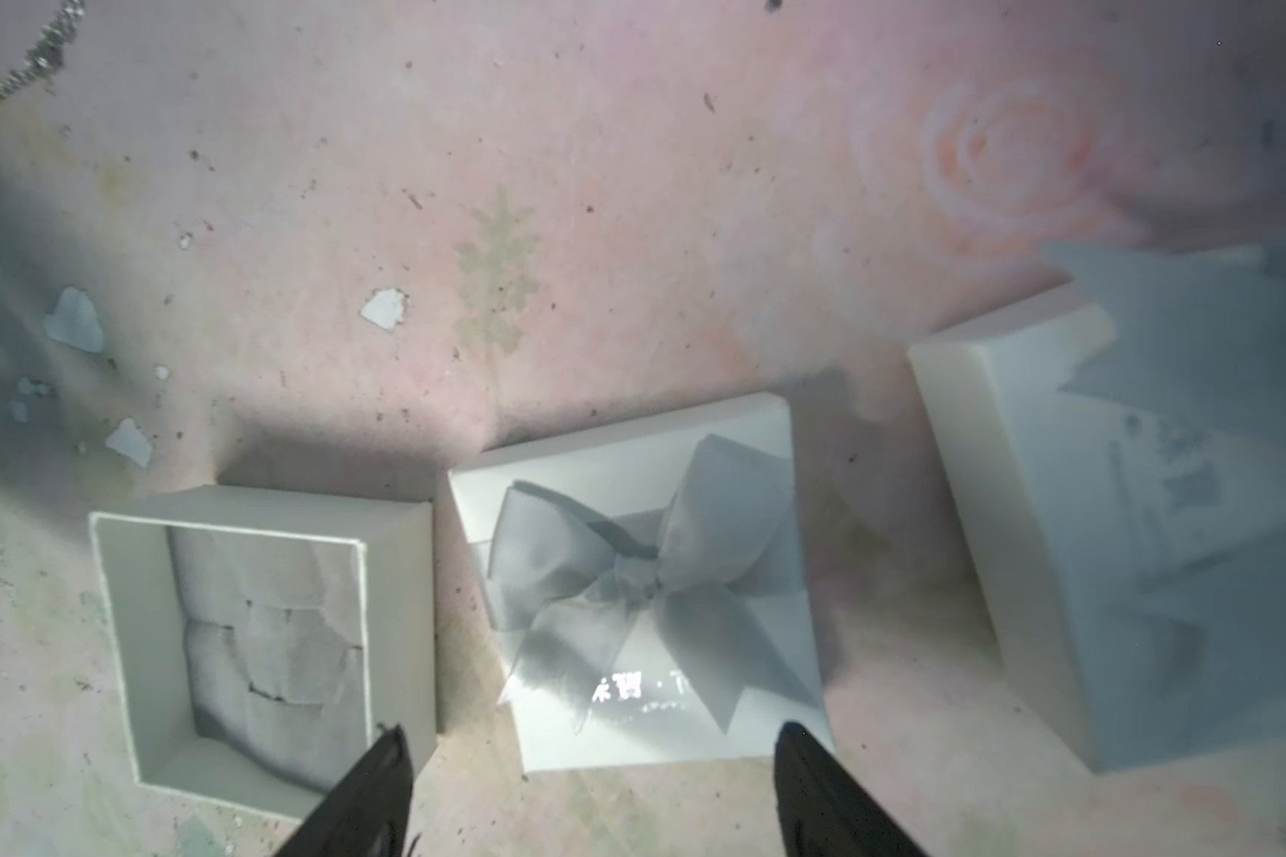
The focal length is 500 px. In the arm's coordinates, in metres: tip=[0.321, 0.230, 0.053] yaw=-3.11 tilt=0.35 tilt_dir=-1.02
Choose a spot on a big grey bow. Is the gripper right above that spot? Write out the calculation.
Big grey bow: pixel (575, 592)
Where the gripper would land: (598, 685)
Gap right in the picture ~ -0.004 m
Gap up in the picture ~ 0.023 m
Picture right, in the arm's axes = (cos(yaw), sin(yaw)) = (cos(-3.11), sin(-3.11)) = (-1.000, -0.032)
Picture up, in the arm's axes = (-sin(yaw), cos(yaw)) = (0.032, -1.000)
Move = gap right * picture right + gap up * picture up = -0.004 * (-1.000, -0.032) + 0.023 * (0.032, -1.000) = (0.005, -0.023) m
Goal = tip + move = (0.321, 0.230) + (0.005, -0.023) = (0.326, 0.207) m
Length of the move = sqrt(0.005**2 + (-0.023)**2) = 0.024 m
Lined up (within 0.02 m)? 0.024 >= 0.02, so no
